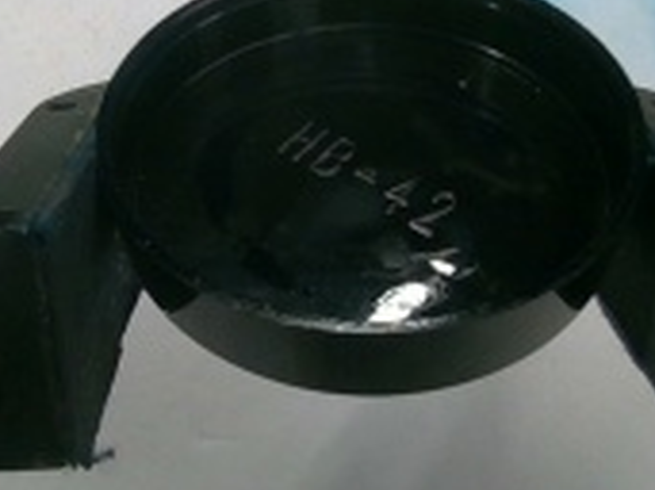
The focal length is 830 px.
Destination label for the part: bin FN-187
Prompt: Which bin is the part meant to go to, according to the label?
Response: Bin FN-187

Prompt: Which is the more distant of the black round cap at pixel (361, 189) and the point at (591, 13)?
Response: The point at (591, 13).

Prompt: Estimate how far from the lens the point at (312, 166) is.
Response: Approx. 10.3 centimeters.

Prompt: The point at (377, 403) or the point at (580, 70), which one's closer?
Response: The point at (580, 70).

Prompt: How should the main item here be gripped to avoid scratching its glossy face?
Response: By its outer rim, gently

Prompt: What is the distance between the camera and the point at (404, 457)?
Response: Approx. 13.8 centimeters.

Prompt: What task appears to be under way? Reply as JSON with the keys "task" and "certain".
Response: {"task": "gripping or holding a round black part between two dark jaws", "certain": false}

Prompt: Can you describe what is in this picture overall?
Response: A shiny black round part, shaped like a shallow dish or cap with a raised rim, fills the middle of the view, with "HB-42" marked on its face. Dark blocky pieces, probably gripper jaws, sit on its left and right. The background is a plain pale grey surface.

